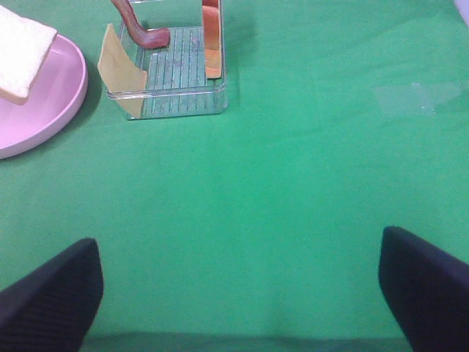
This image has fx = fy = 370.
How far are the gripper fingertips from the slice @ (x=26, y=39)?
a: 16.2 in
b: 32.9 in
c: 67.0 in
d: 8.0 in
a: 16.2 in
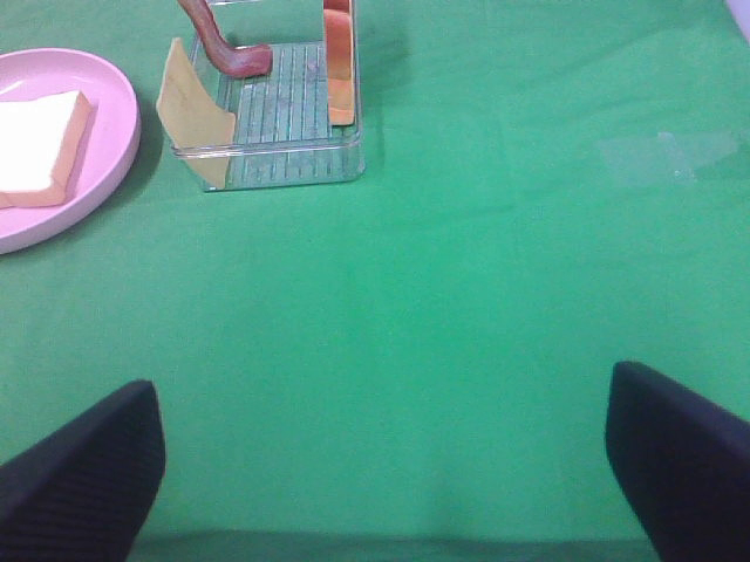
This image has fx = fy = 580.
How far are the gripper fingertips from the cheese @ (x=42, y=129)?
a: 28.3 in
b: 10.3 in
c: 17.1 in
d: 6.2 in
c: 17.1 in
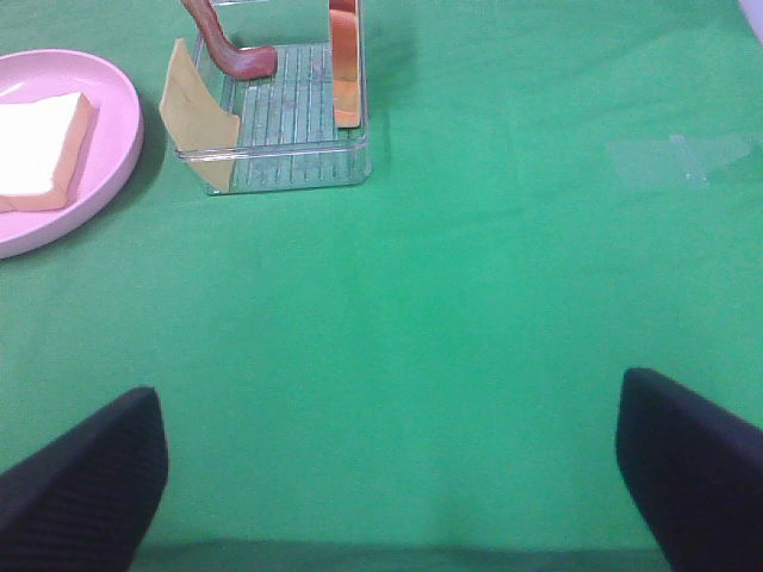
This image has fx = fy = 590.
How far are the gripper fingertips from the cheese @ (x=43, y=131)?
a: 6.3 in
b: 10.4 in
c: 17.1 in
c: 17.1 in
